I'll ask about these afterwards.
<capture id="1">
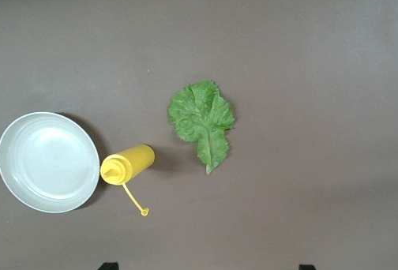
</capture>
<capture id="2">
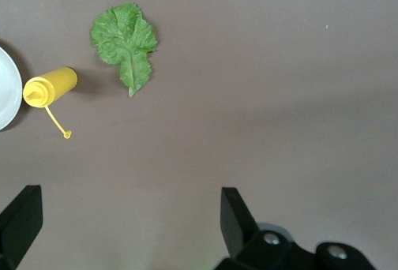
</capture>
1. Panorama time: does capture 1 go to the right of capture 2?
no
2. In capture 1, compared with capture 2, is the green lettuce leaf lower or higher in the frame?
lower
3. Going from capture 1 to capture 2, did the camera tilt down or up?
down
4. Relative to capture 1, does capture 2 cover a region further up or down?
down
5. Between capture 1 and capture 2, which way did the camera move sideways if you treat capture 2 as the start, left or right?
left
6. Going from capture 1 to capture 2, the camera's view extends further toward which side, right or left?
right
